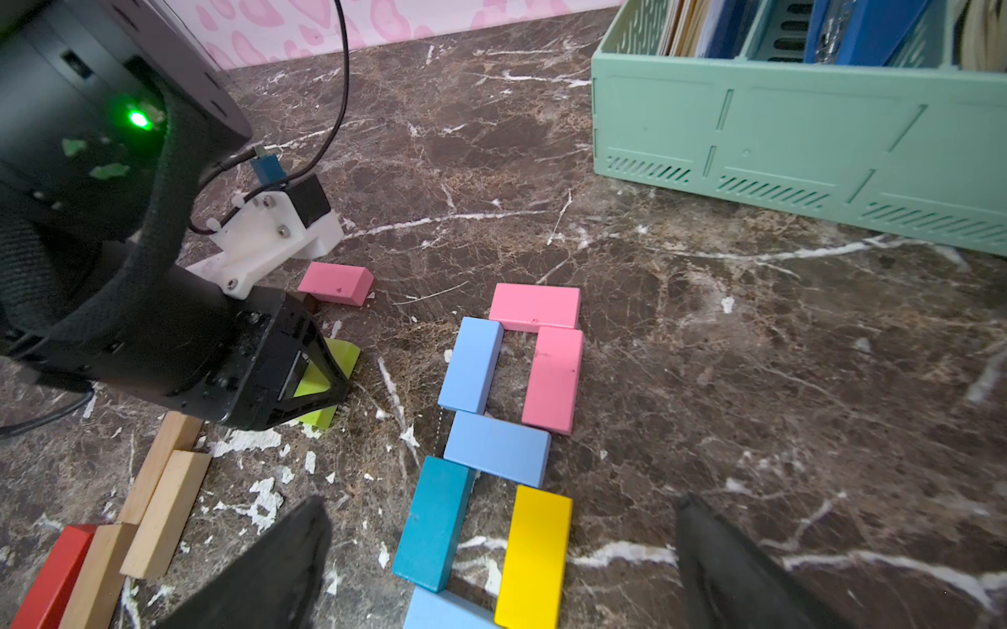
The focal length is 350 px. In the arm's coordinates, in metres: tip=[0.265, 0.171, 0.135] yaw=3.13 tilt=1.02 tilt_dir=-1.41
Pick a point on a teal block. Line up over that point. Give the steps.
Teal block: at (434, 522)
Going straight down, the gripper lands at: (554, 527)
Offset right in the picture ≈ -0.069 m
Offset up in the picture ≈ 0.002 m
Picture right, in the arm's axes = (cos(yaw), sin(yaw)) = (cos(3.13), sin(3.13)) = (-1.000, 0.012)
Picture up, in the arm's axes = (-sin(yaw), cos(yaw)) = (-0.012, -1.000)
Move = offset right * picture right + offset up * picture up = -0.069 * (-1.000, 0.012) + 0.002 * (-0.012, -1.000) = (0.069, -0.003) m
Goal = tip + move = (0.265, 0.171) + (0.069, -0.003) = (0.334, 0.168) m
Length of the move = sqrt(0.069^2 + (-0.003)^2) = 0.069 m
Lined up before the move (within 0.02 m)? 0.069 >= 0.02, so no
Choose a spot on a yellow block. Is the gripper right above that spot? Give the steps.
Yellow block: at (533, 556)
Going straight down, the gripper lands at: (554, 527)
Offset right in the picture ≈ -0.012 m
Offset up in the picture ≈ -0.012 m
Picture right, in the arm's axes = (cos(yaw), sin(yaw)) = (cos(3.13), sin(3.13)) = (-1.000, 0.012)
Picture up, in the arm's axes = (-sin(yaw), cos(yaw)) = (-0.012, -1.000)
Move = offset right * picture right + offset up * picture up = -0.012 * (-1.000, 0.012) + (-0.012) * (-0.012, -1.000) = (0.012, 0.012) m
Goal = tip + move = (0.265, 0.171) + (0.012, 0.012) = (0.277, 0.183) m
Length of the move = sqrt(0.012^2 + 0.012^2) = 0.017 m
Lined up (within 0.02 m)? 0.017 < 0.02, so yes
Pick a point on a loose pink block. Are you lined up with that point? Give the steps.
Loose pink block: at (336, 281)
Going straight down, the gripper lands at: (554, 527)
Offset right in the picture ≈ -0.173 m
Offset up in the picture ≈ 0.170 m
Picture right, in the arm's axes = (cos(yaw), sin(yaw)) = (cos(3.13), sin(3.13)) = (-1.000, 0.012)
Picture up, in the arm's axes = (-sin(yaw), cos(yaw)) = (-0.012, -1.000)
Move = offset right * picture right + offset up * picture up = -0.173 * (-1.000, 0.012) + 0.170 * (-0.012, -1.000) = (0.171, -0.172) m
Goal = tip + move = (0.265, 0.171) + (0.171, -0.172) = (0.436, -0.001) m
Length of the move = sqrt(0.171^2 + (-0.172)^2) = 0.243 m
Lined up (within 0.02 m)? 0.243 >= 0.02, so no
